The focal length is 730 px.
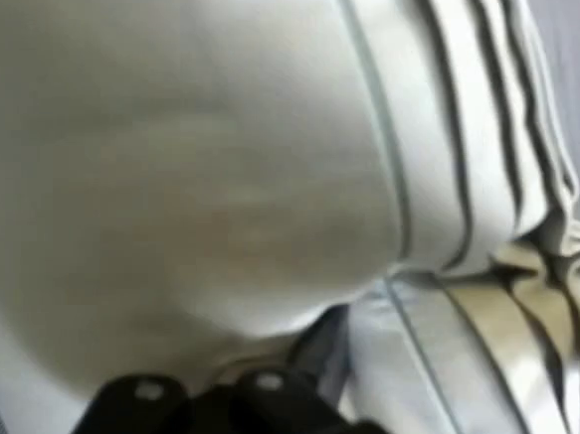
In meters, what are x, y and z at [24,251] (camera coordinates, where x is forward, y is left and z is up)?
(0.154, 0.055, -0.007)

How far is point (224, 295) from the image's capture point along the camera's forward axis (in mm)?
144

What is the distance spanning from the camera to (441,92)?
0.15 m

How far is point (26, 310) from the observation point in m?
0.15

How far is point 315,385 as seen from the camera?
0.387 ft

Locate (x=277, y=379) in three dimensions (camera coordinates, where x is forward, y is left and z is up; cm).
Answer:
(11.8, 0.2, -2.7)

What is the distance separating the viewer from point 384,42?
0.474 ft

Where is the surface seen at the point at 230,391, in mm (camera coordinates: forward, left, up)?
(119, 10, -29)

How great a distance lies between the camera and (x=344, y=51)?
0.14m

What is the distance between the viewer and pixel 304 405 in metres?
0.11

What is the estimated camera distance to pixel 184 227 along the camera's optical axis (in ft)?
0.48

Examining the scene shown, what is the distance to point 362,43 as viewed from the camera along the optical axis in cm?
14.3
